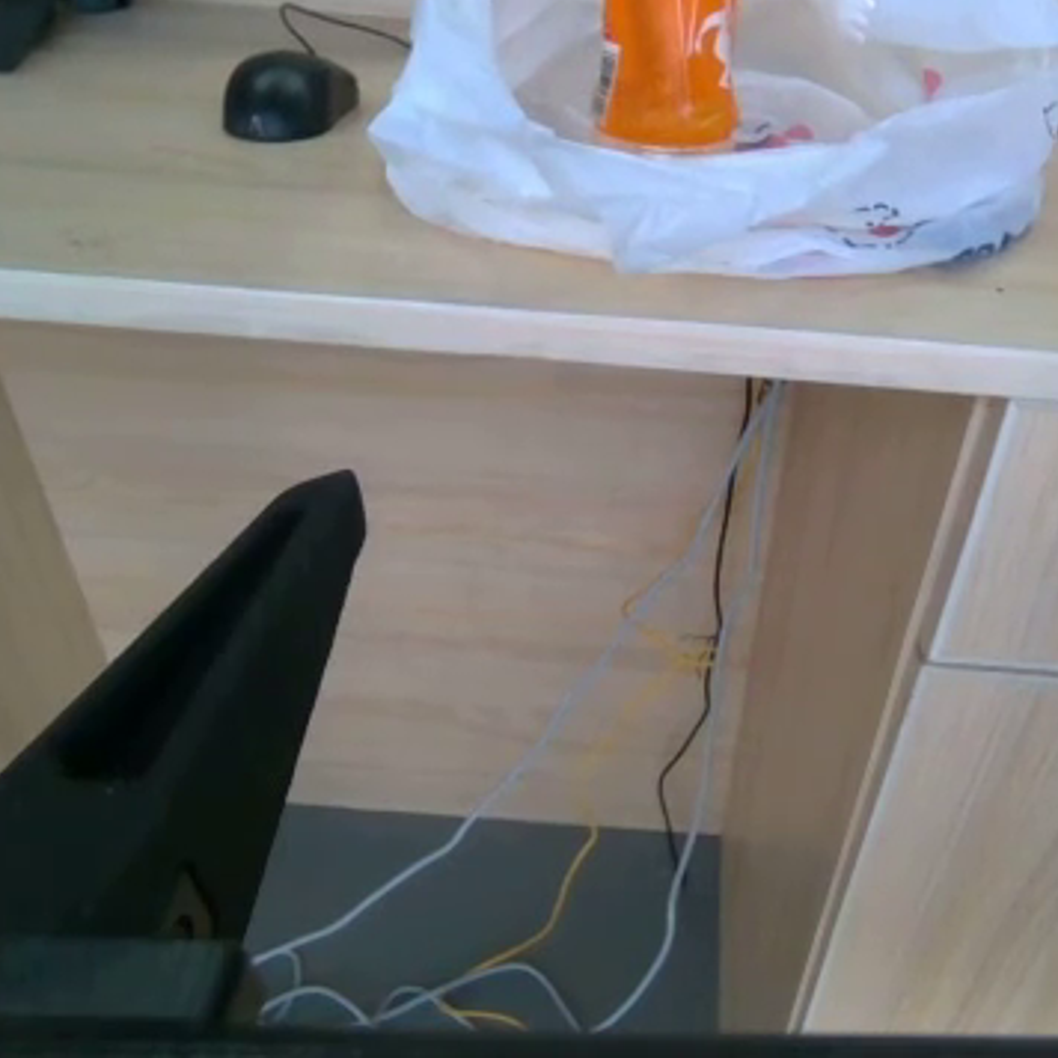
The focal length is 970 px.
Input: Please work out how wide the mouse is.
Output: 2.5 in.
